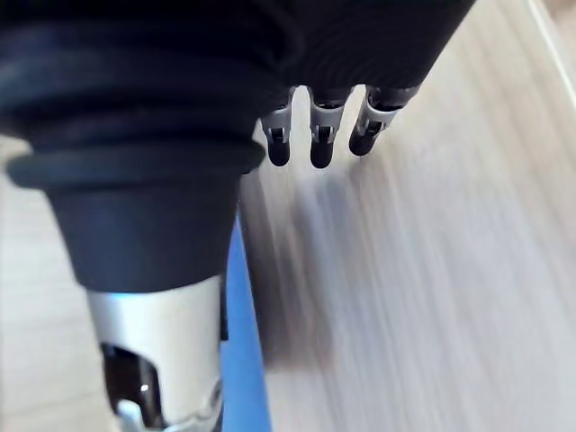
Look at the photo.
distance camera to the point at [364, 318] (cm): 17.8
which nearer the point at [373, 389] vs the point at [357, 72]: point at [357, 72]
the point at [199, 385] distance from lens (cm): 7.1
